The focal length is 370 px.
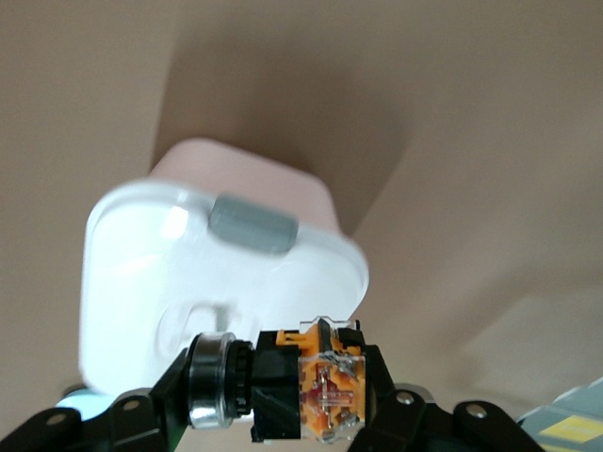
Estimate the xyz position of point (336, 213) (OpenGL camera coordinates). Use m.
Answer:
(0.042, 0.018, -0.459)

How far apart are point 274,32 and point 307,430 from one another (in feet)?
1.05

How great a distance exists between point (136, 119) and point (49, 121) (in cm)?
9.2

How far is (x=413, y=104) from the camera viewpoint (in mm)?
373

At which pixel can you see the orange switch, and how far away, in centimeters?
[303, 386], 12.9 centimeters

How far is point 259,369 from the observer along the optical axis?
0.425 feet

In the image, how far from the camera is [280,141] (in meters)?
0.40

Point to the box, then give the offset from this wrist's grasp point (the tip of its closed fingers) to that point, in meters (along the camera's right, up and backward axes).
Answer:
(203, 283), offset (-0.074, 0.012, -0.145)

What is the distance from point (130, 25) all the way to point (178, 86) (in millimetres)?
62

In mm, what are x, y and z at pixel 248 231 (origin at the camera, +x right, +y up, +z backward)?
(-41, -3, -270)

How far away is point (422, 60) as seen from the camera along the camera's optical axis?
1.134 feet

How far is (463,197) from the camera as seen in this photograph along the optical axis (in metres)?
0.45

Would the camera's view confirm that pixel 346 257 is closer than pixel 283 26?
Yes

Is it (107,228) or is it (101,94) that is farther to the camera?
(101,94)

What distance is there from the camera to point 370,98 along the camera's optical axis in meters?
0.37

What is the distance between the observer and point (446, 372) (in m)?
0.70

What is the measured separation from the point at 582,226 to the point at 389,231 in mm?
253

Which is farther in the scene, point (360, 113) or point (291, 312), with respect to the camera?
point (360, 113)

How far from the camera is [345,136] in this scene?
0.39 meters
